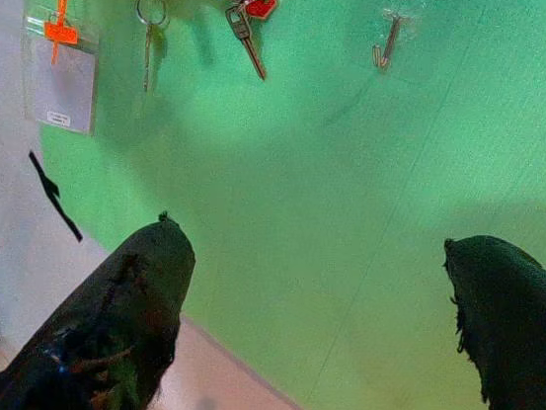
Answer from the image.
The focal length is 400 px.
Is distance camera to the keys near x=241, y=31 smaller than 10 centimeters? Return a boolean.
Answer: False
Which is nearest the camera out of pixel x=342, y=299 and pixel x=94, y=97?
Answer: Pixel x=342, y=299.
Estimate how far the keys near x=241, y=31 lies from pixel x=427, y=186 in the physical scene. Give it in cm. A rough figure will do.
Answer: 13 centimeters.
What distance is there between pixel x=326, y=190 and pixel x=145, y=109? Give it in cm. A rough figure will do.
Answer: 15 centimeters.
between pixel x=215, y=157 and pixel x=427, y=186 which is further from camera
Answer: Pixel x=215, y=157.
Quick one: depth of pixel x=326, y=190? Give it in cm. A rough figure will do.
Answer: 22 centimeters.
Is pixel x=457, y=287 nearer than 19 centimeters to the camera or not? Return a boolean.
Answer: True
